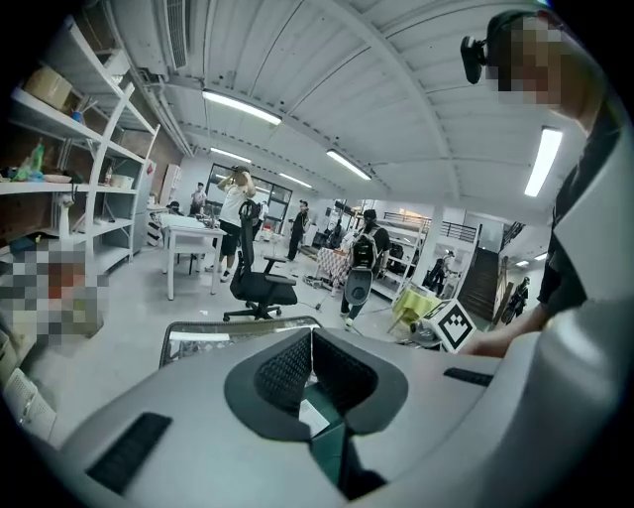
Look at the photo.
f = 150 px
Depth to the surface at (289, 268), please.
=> 342.4 cm
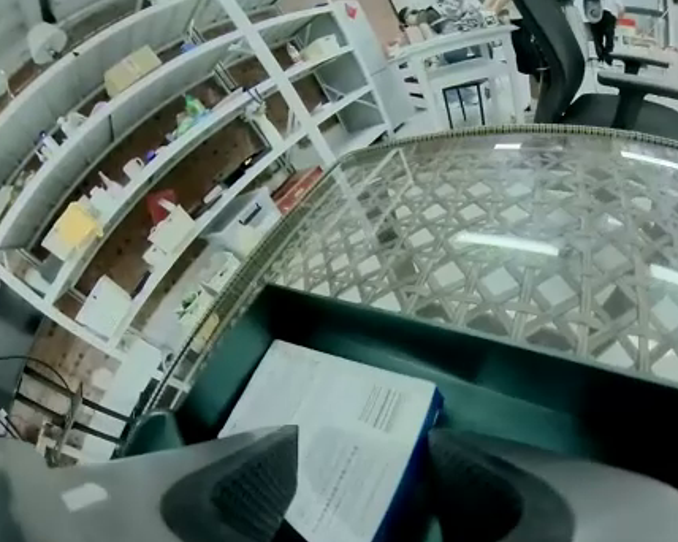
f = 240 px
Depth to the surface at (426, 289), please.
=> 18.0 cm
